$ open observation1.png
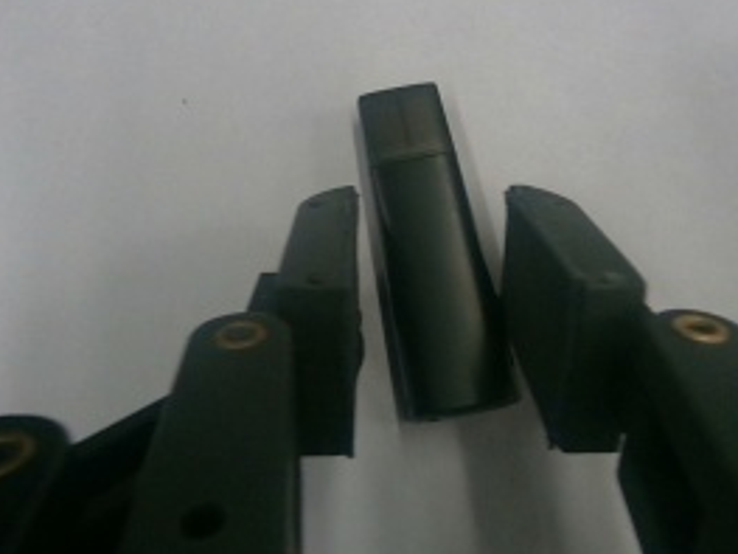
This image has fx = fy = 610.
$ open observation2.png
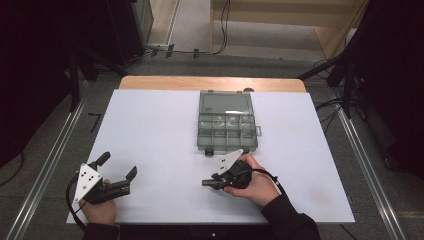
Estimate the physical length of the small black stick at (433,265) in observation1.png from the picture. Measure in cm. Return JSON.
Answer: {"estimate_cm": 6.0}
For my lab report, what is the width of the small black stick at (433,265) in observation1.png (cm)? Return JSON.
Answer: {"estimate_cm": 1.7}
